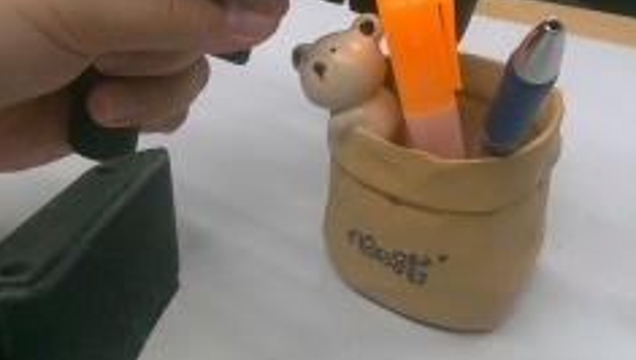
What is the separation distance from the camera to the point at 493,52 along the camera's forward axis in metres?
0.38

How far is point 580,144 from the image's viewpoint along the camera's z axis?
0.29 m

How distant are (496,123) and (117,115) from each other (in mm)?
124

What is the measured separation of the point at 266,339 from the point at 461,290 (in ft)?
0.24

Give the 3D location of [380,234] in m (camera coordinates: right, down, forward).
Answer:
(0.021, 0.018, 0.198)

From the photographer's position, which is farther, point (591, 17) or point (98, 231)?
point (591, 17)

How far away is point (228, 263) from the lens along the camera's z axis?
0.25 meters

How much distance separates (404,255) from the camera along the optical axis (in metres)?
0.20

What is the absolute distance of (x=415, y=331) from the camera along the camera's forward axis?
0.22 m

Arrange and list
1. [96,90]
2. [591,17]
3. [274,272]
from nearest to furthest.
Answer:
[96,90], [274,272], [591,17]

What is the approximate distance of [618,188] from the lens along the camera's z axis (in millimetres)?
264

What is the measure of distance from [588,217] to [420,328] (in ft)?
0.31

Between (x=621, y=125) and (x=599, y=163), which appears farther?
(x=621, y=125)

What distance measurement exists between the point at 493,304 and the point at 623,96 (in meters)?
0.19

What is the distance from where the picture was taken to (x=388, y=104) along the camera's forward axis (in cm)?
18.5

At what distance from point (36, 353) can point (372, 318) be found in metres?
0.17

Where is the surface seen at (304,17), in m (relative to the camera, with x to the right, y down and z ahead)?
(-0.010, -0.129, 0.462)

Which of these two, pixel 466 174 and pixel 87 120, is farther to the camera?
pixel 87 120

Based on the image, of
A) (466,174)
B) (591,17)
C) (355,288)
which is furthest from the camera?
(591,17)

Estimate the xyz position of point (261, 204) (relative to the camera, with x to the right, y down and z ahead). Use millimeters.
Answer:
(-27, 11, 284)

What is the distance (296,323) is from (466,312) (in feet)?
0.21

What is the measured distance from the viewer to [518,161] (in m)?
0.17

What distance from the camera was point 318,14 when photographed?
1.530 ft
